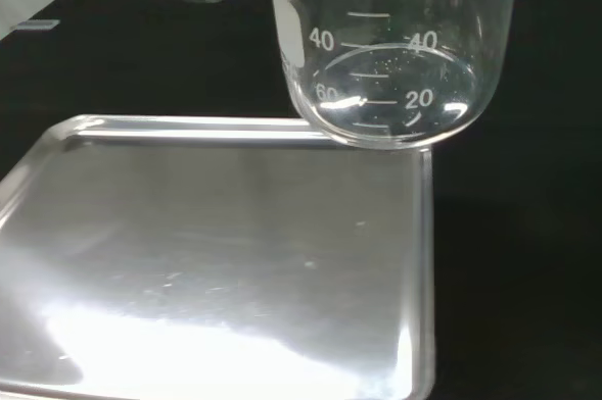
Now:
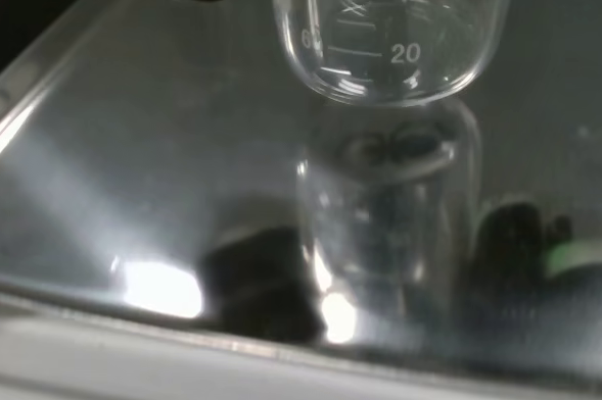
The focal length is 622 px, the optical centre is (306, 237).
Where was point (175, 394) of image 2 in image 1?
out of view
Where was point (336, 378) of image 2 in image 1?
out of view
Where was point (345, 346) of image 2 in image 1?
out of view
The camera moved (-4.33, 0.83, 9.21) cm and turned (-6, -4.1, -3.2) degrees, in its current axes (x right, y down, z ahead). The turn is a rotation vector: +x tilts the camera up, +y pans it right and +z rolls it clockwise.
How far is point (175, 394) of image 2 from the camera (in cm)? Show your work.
Match in image 1: out of view, so can't triangulate
Depth by eye ≈ 11.7 cm
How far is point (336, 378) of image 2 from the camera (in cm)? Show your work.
Match in image 1: out of view, so can't triangulate
Depth by eye ≈ 11.8 cm
